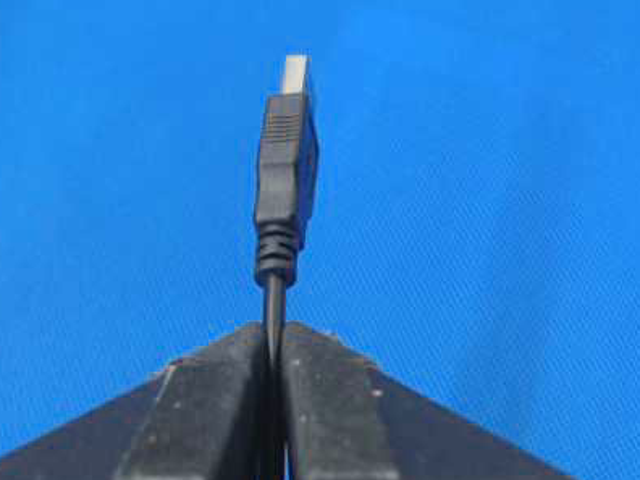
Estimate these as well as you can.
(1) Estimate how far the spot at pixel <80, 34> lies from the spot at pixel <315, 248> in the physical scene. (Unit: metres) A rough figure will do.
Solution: 0.10 metres
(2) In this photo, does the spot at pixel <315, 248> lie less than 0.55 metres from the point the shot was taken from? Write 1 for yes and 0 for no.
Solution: 1
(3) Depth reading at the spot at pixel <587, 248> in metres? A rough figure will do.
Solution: 0.27 metres
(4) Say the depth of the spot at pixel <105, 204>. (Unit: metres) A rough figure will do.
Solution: 0.27 metres
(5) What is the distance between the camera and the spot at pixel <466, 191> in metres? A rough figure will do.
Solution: 0.28 metres
